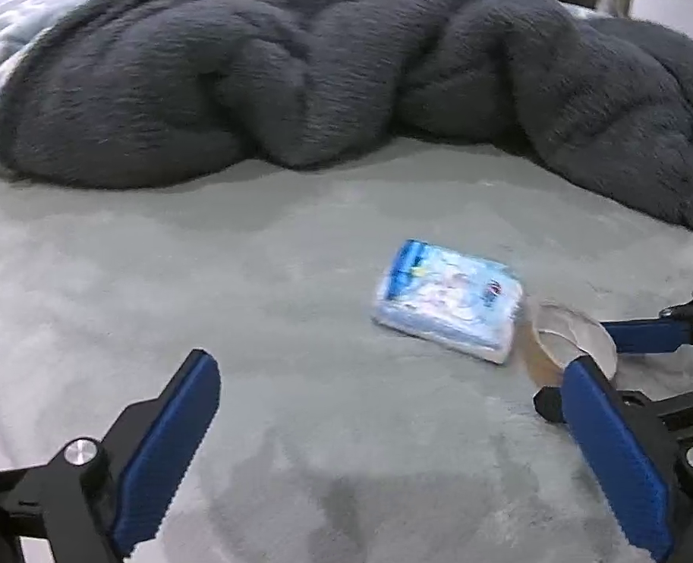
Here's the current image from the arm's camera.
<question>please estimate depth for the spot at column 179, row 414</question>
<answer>96 mm from the camera.</answer>
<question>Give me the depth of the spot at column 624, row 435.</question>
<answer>It's 78 mm away.</answer>
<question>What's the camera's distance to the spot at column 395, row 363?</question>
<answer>The camera is 225 mm from the spot at column 395, row 363.</answer>
